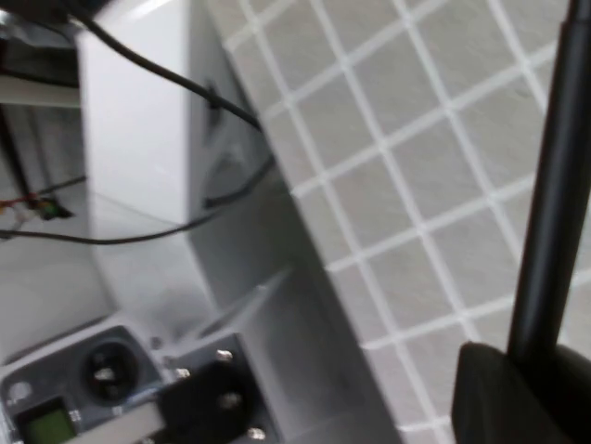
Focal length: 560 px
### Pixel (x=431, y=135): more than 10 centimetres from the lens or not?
Yep.

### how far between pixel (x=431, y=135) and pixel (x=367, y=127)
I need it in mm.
40 millimetres.

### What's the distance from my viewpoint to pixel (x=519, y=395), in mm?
90 millimetres.

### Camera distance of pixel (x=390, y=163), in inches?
13.7 inches.

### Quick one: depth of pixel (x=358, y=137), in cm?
35.6 centimetres.

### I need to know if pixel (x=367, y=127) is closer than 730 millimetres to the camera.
Yep.

